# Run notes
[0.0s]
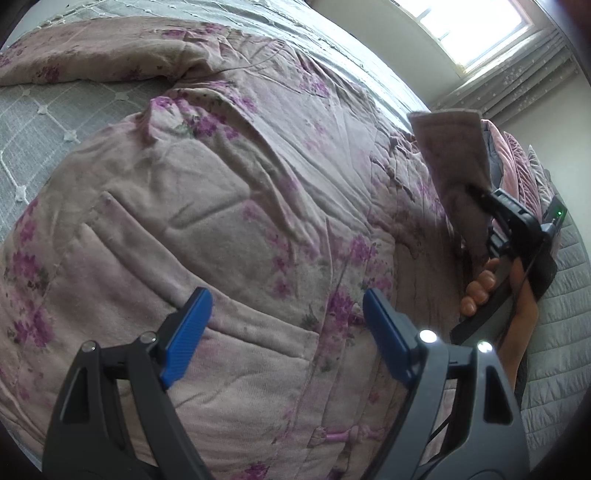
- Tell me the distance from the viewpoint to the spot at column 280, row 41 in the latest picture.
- 26.6 cm
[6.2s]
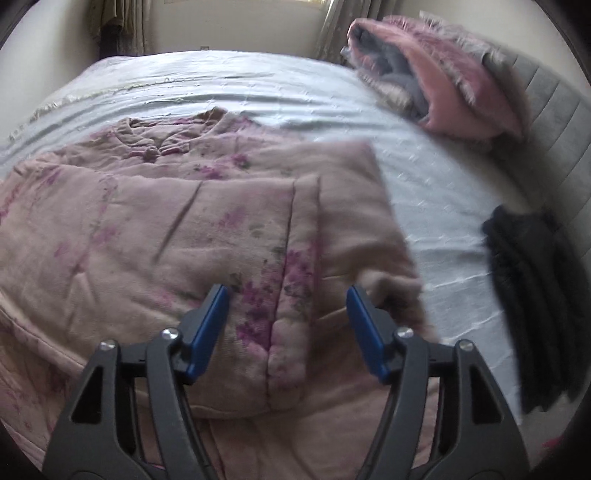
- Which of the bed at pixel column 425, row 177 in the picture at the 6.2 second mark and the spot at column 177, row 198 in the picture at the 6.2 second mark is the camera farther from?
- the bed at pixel column 425, row 177 in the picture at the 6.2 second mark
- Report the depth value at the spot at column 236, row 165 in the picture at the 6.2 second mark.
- 19.3 cm
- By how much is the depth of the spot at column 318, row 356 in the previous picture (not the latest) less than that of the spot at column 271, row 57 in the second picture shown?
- 70.8 cm
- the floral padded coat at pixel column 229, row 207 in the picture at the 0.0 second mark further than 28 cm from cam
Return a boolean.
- false
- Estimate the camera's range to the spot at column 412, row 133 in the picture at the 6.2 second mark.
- 53.0 cm
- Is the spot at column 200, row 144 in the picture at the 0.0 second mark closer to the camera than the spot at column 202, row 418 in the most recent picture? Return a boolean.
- false
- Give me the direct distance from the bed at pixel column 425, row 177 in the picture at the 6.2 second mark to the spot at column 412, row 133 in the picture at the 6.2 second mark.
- 24.9 cm
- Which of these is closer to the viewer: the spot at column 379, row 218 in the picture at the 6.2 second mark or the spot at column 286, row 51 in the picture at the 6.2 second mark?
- the spot at column 379, row 218 in the picture at the 6.2 second mark
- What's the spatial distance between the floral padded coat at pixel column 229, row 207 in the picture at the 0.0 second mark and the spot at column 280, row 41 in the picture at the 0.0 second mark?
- 32.1 cm
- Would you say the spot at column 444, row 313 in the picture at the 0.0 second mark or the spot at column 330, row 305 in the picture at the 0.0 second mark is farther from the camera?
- the spot at column 444, row 313 in the picture at the 0.0 second mark
